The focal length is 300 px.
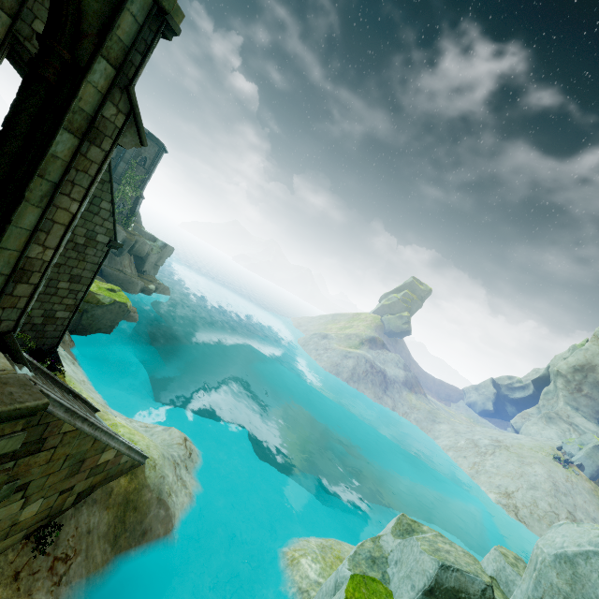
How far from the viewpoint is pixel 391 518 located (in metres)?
20.7

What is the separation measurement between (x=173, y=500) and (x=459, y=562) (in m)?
8.59

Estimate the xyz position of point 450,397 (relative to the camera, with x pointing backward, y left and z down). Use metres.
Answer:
(-66.12, -33.37, 21.59)

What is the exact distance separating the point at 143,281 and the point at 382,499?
3294 cm

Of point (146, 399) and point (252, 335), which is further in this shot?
point (252, 335)

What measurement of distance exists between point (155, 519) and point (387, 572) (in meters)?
6.85

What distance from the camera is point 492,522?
27234 millimetres

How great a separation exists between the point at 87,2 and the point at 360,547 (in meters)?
13.7

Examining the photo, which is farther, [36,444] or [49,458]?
[49,458]

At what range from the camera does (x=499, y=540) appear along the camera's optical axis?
84.9 ft

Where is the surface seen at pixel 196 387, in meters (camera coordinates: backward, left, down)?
(-33.19, 11.46, 9.70)

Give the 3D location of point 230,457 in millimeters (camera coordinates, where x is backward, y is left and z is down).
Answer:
(-15039, 3454, 7919)

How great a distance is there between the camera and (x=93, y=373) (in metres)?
15.4

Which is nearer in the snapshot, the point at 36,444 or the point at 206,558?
the point at 36,444

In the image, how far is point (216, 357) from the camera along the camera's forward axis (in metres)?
47.3

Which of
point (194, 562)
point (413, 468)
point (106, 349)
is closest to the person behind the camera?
point (194, 562)

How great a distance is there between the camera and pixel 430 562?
286 inches

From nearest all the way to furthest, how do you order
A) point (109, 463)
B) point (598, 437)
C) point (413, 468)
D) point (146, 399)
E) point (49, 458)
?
point (49, 458)
point (109, 463)
point (146, 399)
point (413, 468)
point (598, 437)

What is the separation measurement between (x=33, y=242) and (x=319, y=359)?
43515 mm

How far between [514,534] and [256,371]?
30.8m

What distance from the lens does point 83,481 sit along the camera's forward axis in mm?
7438

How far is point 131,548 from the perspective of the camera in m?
8.43

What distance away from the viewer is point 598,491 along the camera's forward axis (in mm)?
31375
